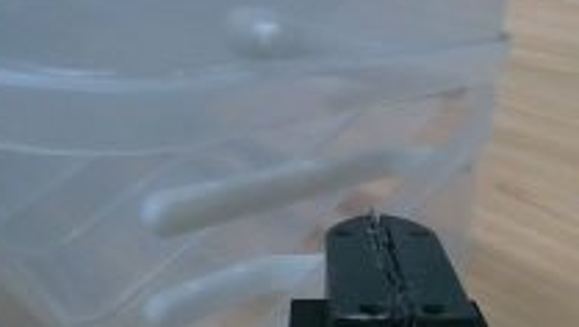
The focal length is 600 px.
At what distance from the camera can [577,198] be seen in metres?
0.306

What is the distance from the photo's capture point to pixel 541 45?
16.64 inches

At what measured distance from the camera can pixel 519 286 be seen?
269 mm

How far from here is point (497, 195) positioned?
31.7 cm

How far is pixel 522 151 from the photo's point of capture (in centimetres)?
34.1

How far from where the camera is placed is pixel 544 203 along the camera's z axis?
1.006ft

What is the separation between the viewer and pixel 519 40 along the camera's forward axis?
1.421 feet

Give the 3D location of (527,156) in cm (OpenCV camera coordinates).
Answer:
(13.6, -0.4, 33.8)

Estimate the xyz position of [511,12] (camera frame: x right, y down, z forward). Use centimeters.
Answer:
(17.0, -11.5, 46.5)

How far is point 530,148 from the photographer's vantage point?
343 mm

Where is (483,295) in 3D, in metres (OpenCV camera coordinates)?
(0.090, 0.061, 0.269)

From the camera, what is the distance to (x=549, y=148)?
34.0 cm
